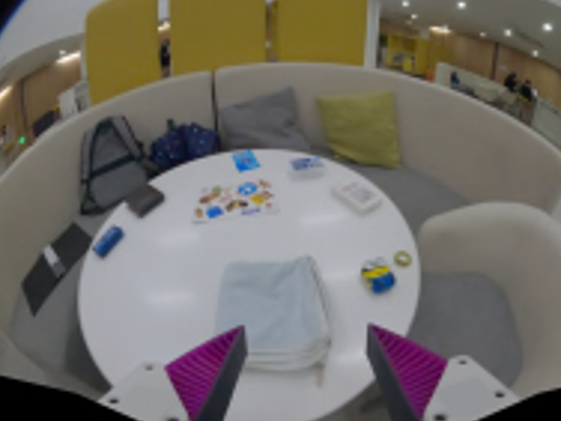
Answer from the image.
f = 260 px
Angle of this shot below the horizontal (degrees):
40
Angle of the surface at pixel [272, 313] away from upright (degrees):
88
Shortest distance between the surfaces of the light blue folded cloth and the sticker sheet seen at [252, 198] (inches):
6
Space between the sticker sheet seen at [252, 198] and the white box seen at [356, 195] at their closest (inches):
5
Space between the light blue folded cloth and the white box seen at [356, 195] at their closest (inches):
8
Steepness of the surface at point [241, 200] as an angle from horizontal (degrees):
2
